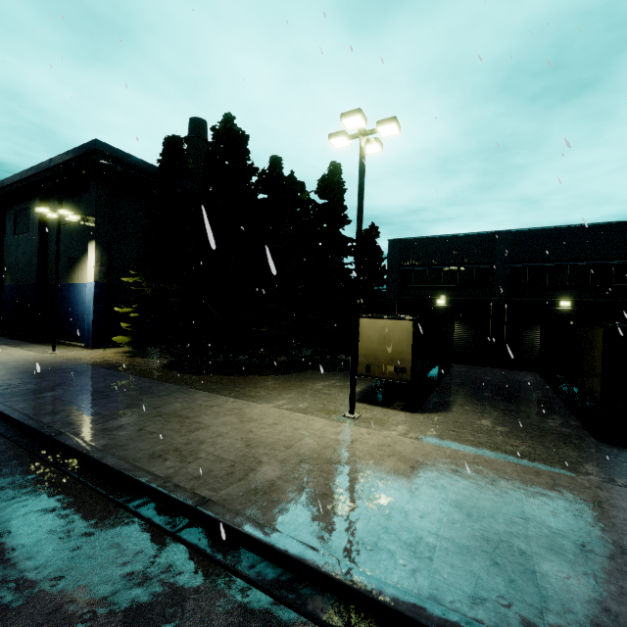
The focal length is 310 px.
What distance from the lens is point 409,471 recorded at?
6941mm

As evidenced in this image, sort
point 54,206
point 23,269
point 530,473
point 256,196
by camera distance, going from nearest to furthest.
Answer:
1. point 530,473
2. point 256,196
3. point 54,206
4. point 23,269

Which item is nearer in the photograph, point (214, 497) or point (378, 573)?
point (378, 573)

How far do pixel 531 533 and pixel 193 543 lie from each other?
540 cm

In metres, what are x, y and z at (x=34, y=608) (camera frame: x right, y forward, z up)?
(-3.37, 3.79, -3.57)

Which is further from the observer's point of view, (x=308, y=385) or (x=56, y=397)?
(x=308, y=385)

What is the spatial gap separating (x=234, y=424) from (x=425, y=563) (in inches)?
249

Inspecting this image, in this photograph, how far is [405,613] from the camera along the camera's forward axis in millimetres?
3621

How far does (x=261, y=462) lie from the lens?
7070 millimetres

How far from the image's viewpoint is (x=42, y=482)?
6426 millimetres

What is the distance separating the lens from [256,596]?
4070mm

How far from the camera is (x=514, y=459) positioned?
8.11 metres

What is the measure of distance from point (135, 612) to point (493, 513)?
221 inches

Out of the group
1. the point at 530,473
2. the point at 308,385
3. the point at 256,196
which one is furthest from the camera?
the point at 256,196

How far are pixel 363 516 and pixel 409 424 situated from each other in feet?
18.4

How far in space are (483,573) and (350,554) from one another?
1.79m

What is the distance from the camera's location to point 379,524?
5152 mm

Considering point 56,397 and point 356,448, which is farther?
point 56,397

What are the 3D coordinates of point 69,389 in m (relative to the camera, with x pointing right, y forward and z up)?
(-9.65, 12.38, -3.00)

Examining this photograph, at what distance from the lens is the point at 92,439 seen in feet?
26.0

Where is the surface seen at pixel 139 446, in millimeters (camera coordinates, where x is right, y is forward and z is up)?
(-4249, 7660, -3244)

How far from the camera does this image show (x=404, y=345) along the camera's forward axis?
1176 centimetres

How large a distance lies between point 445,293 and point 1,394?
86.0 feet
